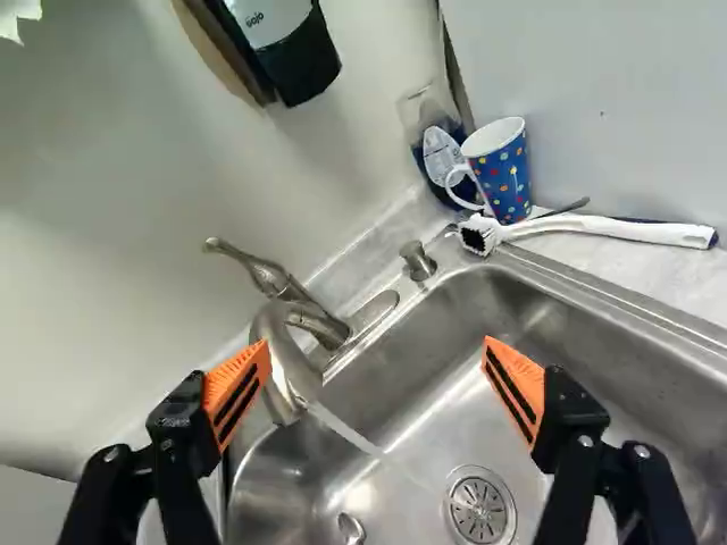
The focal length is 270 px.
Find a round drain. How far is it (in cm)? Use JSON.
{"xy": [479, 508], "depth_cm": 41.3}
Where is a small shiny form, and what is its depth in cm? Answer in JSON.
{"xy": [351, 529], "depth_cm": 45.4}
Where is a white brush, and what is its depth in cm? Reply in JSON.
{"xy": [613, 231], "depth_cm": 33.8}
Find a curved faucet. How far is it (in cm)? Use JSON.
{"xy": [285, 351], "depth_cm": 22.5}
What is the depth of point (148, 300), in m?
0.419
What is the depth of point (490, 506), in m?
0.408
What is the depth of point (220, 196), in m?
0.403
